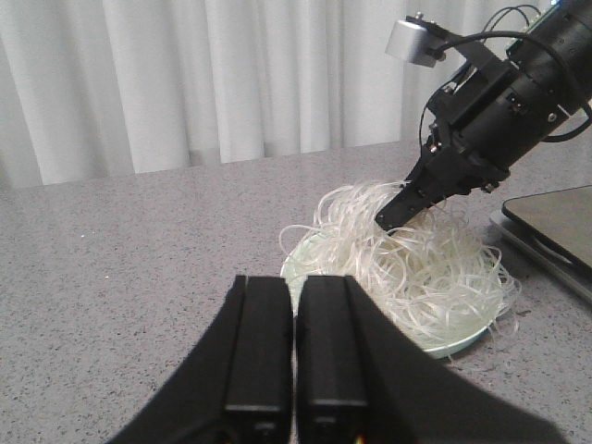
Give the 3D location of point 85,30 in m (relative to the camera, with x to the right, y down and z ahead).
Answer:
(-0.295, -0.239, 0.638)

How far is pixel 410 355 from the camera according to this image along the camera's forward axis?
7.9 centimetres

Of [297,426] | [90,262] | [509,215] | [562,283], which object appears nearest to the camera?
[297,426]

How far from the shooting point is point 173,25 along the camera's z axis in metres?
0.656

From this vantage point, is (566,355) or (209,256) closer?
(566,355)

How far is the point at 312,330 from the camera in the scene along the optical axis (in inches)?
3.66

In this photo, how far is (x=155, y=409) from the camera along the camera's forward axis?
67 mm

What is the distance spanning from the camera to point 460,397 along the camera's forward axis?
67 millimetres

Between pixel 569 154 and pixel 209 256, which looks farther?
pixel 569 154

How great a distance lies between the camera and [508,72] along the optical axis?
0.950 feet

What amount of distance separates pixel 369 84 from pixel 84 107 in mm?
438

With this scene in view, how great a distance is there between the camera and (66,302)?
1.374 feet

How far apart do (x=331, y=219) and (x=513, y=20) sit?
1.758ft

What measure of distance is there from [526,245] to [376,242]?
16.4 centimetres

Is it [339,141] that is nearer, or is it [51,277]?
[51,277]

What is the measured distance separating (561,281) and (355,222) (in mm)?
196

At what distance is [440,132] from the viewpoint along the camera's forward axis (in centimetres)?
32.2

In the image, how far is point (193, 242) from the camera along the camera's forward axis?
50.1 cm

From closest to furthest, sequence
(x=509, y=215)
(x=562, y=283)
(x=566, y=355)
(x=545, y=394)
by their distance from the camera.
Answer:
(x=545, y=394)
(x=566, y=355)
(x=562, y=283)
(x=509, y=215)

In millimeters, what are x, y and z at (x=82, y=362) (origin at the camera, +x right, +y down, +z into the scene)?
(-163, 123, 349)

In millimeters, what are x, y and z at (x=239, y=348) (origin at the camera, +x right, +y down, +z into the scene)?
(-11, 27, 85)

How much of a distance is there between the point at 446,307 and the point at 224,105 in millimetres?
476

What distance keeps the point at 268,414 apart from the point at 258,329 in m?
0.021
